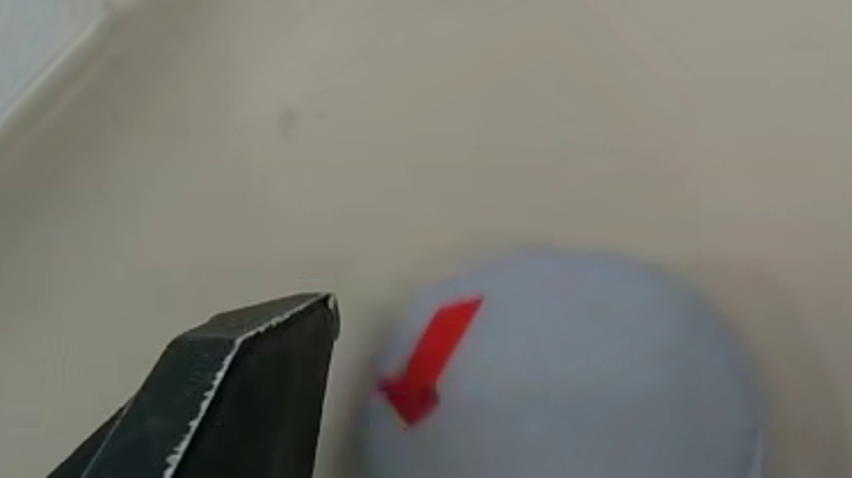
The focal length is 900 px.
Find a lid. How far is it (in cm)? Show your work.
Pixel: (560, 440)
Opposite edges: (359, 441), (765, 460)
Apparent size = √((765 − 359)² + (460 − 441)²) = 406 px
Physical size ≈ 4.5 cm
Distance = focal length × physical size ÷ apparent size = 900 × 4.5 ÷ 406 = 10.0 cm
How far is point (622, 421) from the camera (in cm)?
9.7
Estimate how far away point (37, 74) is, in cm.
14.5
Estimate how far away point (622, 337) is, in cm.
10.3
